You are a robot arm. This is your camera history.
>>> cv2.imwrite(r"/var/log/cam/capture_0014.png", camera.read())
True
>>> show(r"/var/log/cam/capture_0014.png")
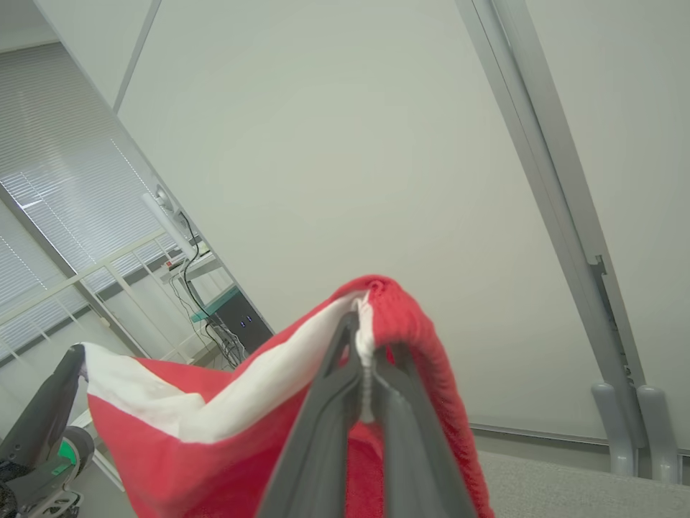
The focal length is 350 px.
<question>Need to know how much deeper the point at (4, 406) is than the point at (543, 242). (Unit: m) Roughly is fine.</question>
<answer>1.61 m.</answer>
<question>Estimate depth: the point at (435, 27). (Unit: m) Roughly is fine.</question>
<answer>0.48 m.</answer>
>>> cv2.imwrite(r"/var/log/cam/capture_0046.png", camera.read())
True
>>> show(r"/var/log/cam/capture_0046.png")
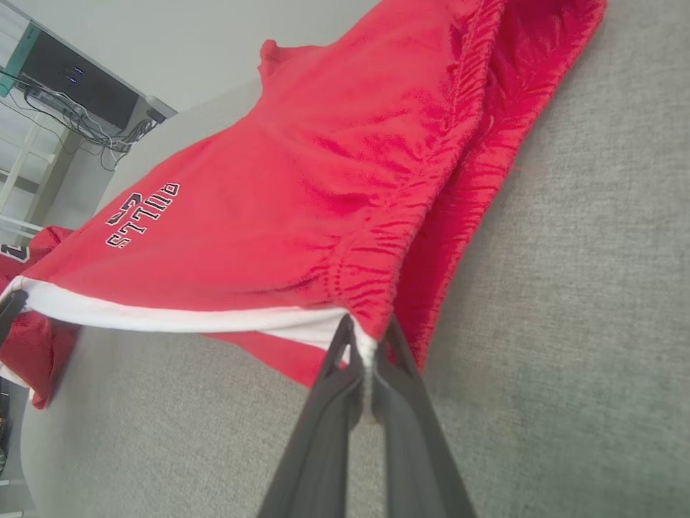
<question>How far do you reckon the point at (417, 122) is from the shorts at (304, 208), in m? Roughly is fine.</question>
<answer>0.06 m.</answer>
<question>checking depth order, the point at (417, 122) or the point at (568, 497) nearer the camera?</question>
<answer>The point at (568, 497).</answer>
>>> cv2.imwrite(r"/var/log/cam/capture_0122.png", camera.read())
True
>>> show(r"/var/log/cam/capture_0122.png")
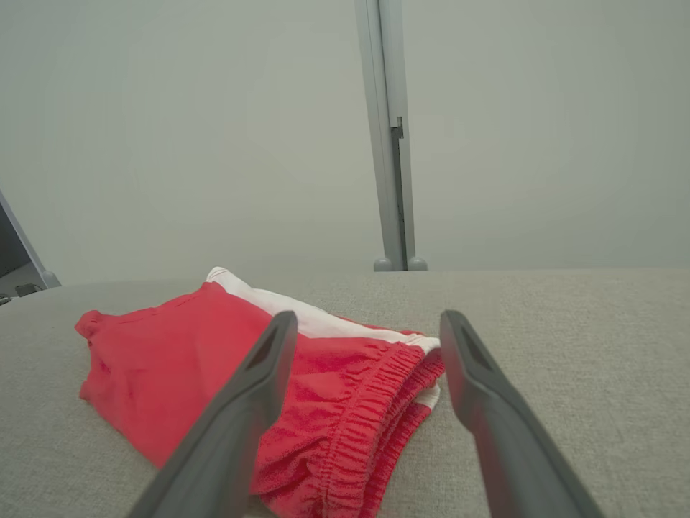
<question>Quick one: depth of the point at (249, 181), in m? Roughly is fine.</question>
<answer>0.73 m.</answer>
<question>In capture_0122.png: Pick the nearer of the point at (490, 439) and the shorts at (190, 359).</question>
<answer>The point at (490, 439).</answer>
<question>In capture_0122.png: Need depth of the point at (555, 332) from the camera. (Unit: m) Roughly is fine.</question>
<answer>0.25 m.</answer>
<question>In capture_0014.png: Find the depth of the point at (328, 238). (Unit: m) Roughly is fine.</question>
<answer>0.81 m.</answer>
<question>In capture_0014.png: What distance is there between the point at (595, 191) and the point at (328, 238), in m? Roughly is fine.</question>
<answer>0.51 m.</answer>
